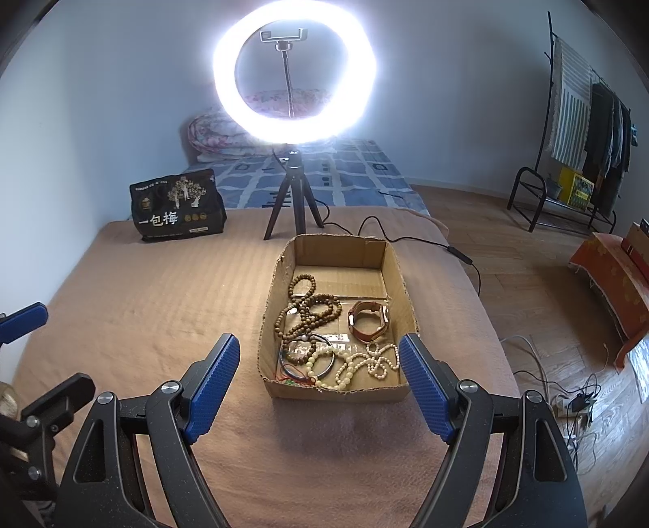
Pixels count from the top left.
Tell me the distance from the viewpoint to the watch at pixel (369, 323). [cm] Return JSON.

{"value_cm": 35.0}

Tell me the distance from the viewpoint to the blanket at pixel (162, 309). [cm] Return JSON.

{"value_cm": 37.0}

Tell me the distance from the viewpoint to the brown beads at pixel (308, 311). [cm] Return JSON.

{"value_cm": 36.8}

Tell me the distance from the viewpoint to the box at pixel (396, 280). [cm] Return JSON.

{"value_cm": 35.8}

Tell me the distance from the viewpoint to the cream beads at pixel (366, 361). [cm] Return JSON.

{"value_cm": 29.4}

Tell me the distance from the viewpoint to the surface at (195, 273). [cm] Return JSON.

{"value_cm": 44.3}

